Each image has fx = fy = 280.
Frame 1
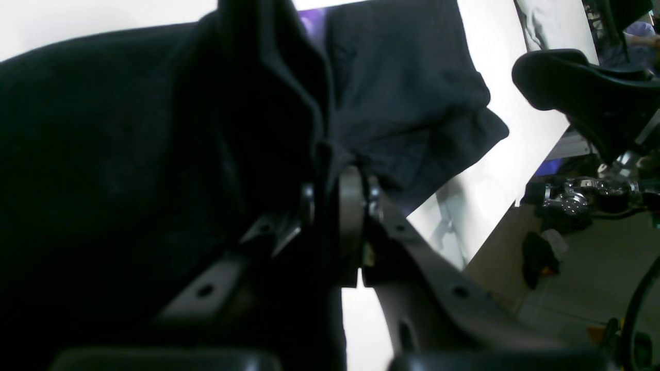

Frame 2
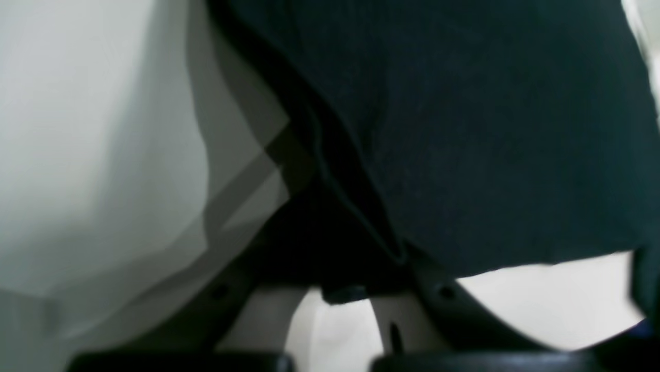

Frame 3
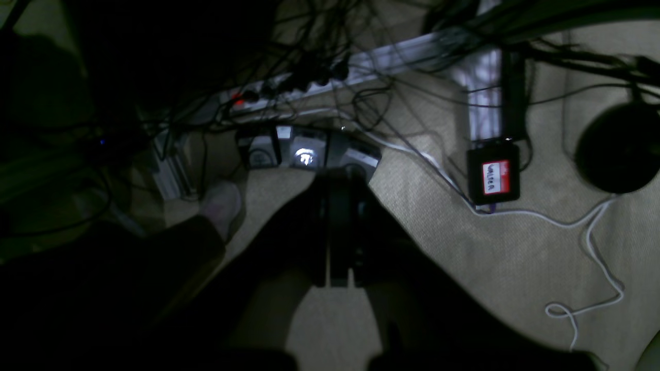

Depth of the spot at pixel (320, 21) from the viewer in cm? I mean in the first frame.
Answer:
20.4
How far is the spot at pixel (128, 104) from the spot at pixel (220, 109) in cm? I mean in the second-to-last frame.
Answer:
2.8
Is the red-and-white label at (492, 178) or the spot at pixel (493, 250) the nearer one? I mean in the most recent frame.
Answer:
red-and-white label at (492, 178)
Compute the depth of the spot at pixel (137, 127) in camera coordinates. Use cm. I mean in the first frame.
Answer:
12.1
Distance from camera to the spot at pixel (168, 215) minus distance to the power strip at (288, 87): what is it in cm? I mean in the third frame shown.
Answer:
24.0
